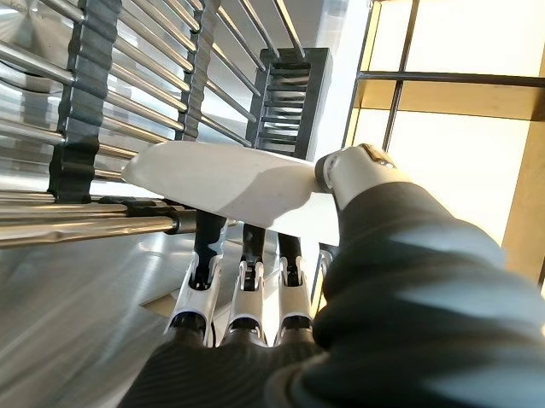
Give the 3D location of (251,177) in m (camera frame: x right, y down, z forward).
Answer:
(-0.009, -0.012, 0.116)

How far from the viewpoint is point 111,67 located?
140mm

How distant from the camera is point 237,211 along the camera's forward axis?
118 mm

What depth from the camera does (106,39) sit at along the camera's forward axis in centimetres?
13.3

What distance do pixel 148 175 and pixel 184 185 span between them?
0.86 inches

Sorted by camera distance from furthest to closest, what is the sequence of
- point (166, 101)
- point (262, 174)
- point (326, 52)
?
point (326, 52), point (166, 101), point (262, 174)

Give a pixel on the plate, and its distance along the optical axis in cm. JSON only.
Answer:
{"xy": [220, 183], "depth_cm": 11.8}

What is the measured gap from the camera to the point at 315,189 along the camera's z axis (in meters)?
0.112

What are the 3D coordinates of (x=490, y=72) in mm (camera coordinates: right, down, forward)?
(304, -183, 372)

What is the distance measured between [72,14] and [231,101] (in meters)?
0.145

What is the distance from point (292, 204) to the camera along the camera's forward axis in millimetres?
114

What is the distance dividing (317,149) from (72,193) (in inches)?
9.35

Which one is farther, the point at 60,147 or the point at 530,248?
the point at 530,248

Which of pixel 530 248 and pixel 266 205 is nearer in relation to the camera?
pixel 266 205

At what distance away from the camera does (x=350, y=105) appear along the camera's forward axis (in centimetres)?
30.0

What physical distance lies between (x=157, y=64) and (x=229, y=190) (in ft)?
0.382

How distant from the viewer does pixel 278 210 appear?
0.378ft

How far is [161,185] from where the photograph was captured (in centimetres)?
12.4
